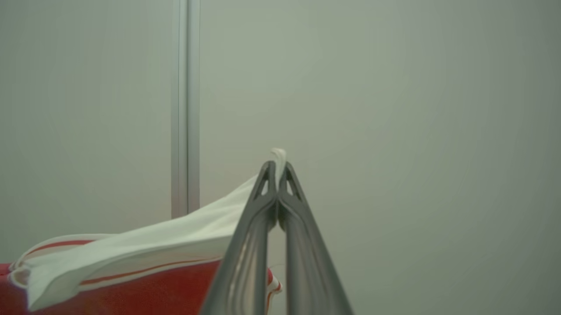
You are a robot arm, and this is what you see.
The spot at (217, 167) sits 520 millimeters from the camera.
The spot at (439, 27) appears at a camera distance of 485 millimeters.
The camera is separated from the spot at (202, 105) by 533 millimeters.
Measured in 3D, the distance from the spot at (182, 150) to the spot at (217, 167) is 100 millimeters.
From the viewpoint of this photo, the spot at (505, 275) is 436 millimeters away.
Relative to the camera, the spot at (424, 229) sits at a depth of 464 millimeters.
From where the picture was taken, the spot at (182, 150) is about 531 millimeters away.
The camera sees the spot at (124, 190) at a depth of 528 millimeters.
